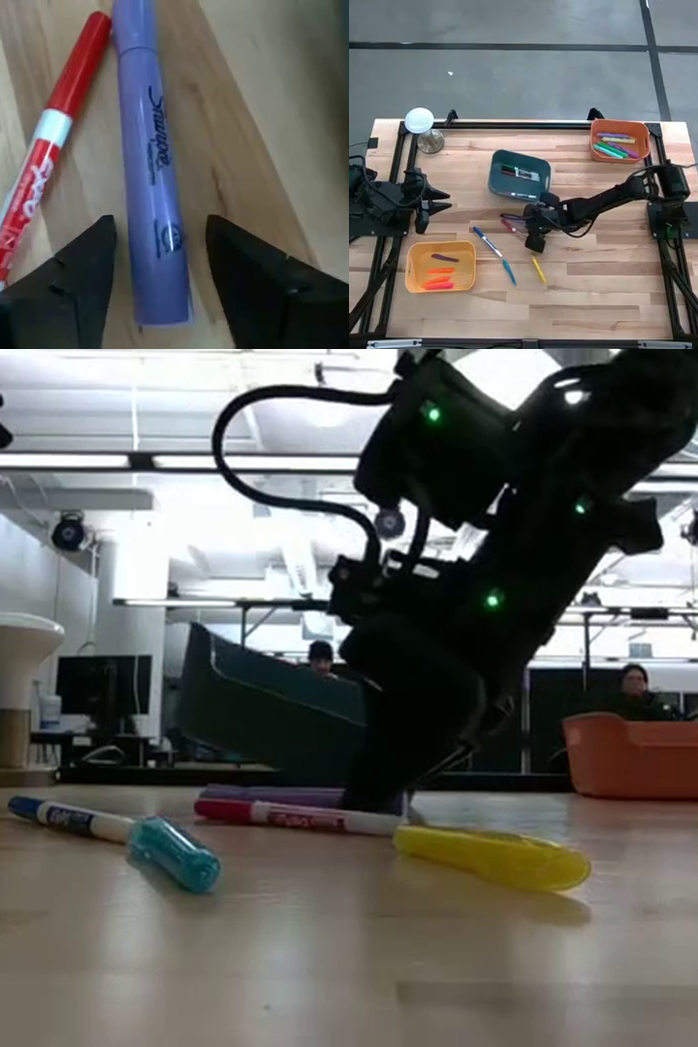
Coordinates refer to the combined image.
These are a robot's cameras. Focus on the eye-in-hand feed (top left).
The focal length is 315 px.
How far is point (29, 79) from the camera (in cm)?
11.9
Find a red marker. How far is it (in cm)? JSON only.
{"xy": [36, 184], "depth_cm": 10.2}
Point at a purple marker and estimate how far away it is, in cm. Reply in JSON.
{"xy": [152, 165], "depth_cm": 9.2}
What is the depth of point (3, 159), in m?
0.11
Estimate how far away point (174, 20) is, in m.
0.13
